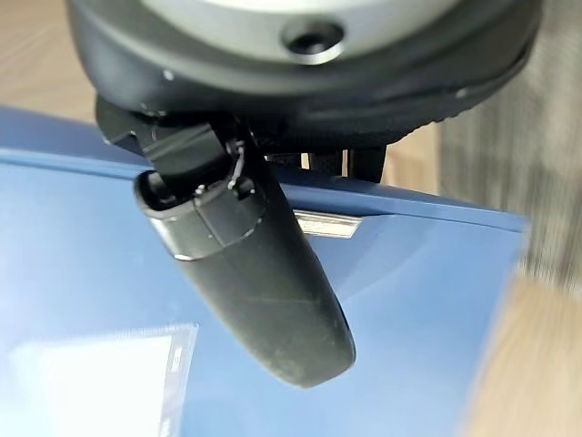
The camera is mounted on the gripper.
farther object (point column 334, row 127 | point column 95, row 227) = point column 95, row 227
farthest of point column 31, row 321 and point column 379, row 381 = point column 379, row 381
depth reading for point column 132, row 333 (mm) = 113
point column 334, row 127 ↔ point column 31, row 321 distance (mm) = 137
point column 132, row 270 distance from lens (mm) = 113
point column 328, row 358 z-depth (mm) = 94
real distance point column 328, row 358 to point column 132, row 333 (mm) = 81
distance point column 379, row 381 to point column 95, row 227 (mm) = 165
